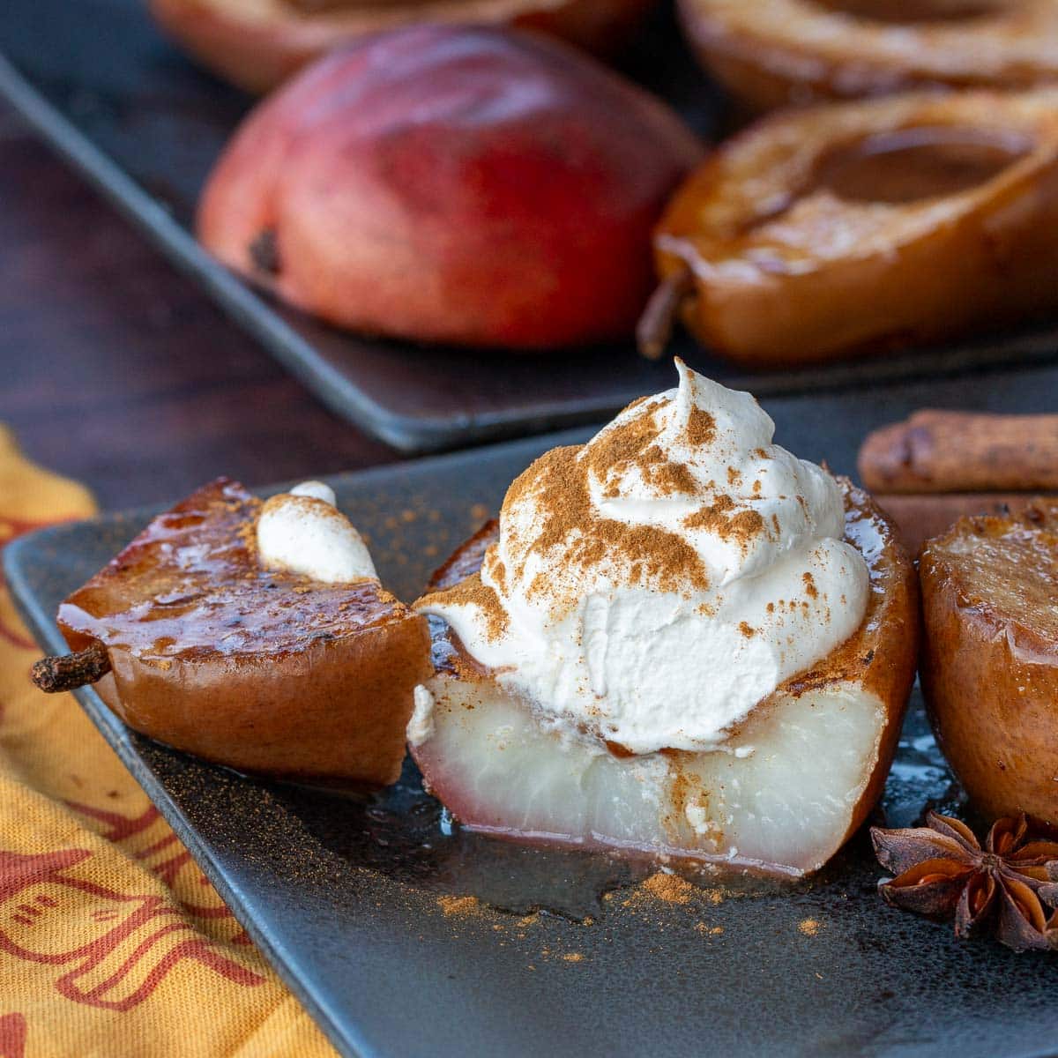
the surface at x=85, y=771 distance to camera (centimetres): 33.8
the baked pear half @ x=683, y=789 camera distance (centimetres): 29.8
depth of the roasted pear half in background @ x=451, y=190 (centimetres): 43.9
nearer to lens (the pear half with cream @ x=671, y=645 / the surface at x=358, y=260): pear half with cream @ x=671, y=645
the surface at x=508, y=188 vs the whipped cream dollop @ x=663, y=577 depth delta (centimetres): 15.1
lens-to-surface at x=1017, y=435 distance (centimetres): 35.0
